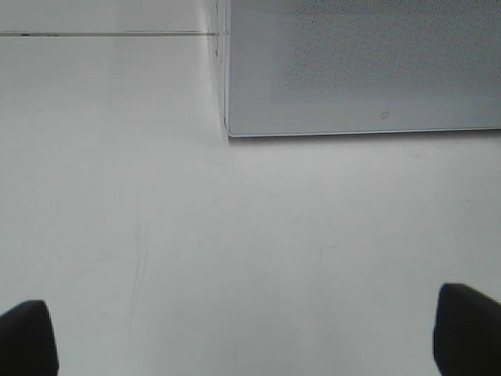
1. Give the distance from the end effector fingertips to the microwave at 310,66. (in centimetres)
40.3 cm.
